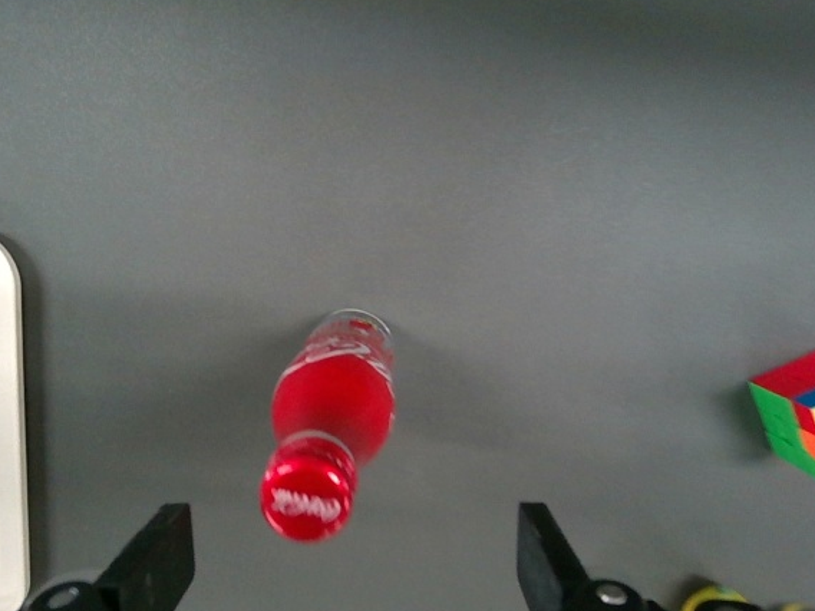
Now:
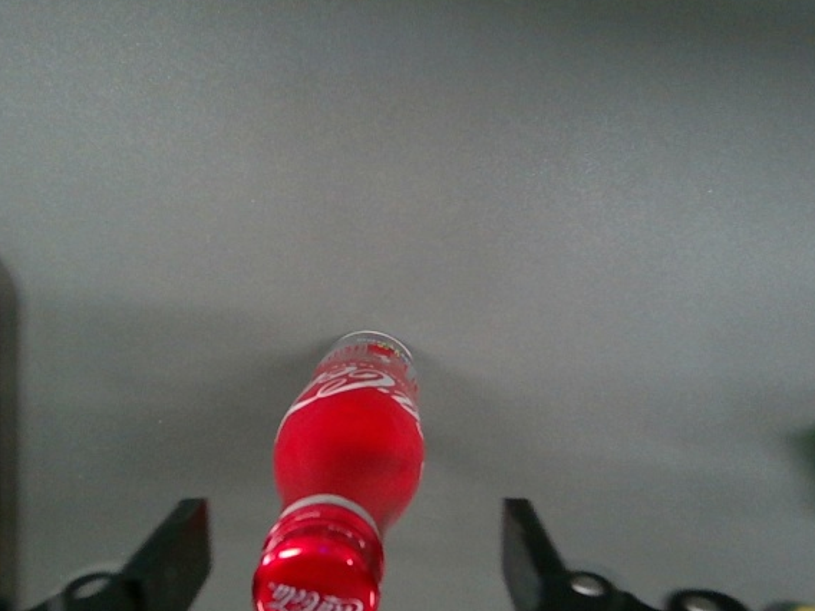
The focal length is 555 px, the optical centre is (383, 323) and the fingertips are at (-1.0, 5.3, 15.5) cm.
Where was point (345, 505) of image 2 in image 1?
[328, 439]
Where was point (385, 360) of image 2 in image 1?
[364, 333]
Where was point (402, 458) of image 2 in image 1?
[374, 410]
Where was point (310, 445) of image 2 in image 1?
[299, 399]
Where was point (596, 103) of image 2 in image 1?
[547, 107]
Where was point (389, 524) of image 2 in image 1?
[364, 461]
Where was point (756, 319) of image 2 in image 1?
[688, 295]
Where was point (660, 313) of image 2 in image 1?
[605, 290]
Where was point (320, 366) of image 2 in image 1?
[308, 339]
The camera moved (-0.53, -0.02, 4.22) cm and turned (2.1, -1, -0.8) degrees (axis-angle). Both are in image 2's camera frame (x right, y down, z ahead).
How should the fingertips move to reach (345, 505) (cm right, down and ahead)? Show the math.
Match in image 1: (328, 439)
Lens distortion: small
Corrected for the turn = (328, 439) rotated by (-2.1, 1, 0.8) degrees = (336, 459)
Parallax in y = 459 - 505 = -46 px
Pixels from centre = 459 - 323 = 136 px
Depth = (focal length * move down - pixels from centre * move ahead) / parallax = (555 * (-0.02) - 136 * 4.22) / (-46) = (-11.1 - 573.92) / (-46) = -585.02 / (-46) = 12.7 cm
Right of the camera = (x - centre x) * depth / focal length = (345 - 383) * 12.7 / 555 = -0.9 cm
Down from the camera = (y - centre y) * depth / focal length = (505 - 323) * 12.7 / 555 = 4.2 cm
From the fingertips = (right, down, depth) - fingertips = (-0.9, 4.2, 12.7) - (-1.0, 5.3, 15.5) = (0.1, -1.1, -2.8) cm
Between the fingers? maybe
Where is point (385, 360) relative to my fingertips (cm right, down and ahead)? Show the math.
Match in image 1: (364, 333)
Lens distortion: small, but there's too little parallax to triangulate reliably
Depth: about 23.2 cm
Right of the camera = (x - centre x) * depth / focal length = (385 - 383) * 23.2 / 555 = 0.1 cm
Down from the camera = (y - centre y) * depth / focal length = (360 - 323) * 23.2 / 555 = 1.5 cm
From the fingertips = (right, down, depth) - fingertips = (0.1, 1.5, 23.2) - (-1.0, 5.3, 15.5) = (1.1, -3.8, 7.7) cm
Between the fingers? no
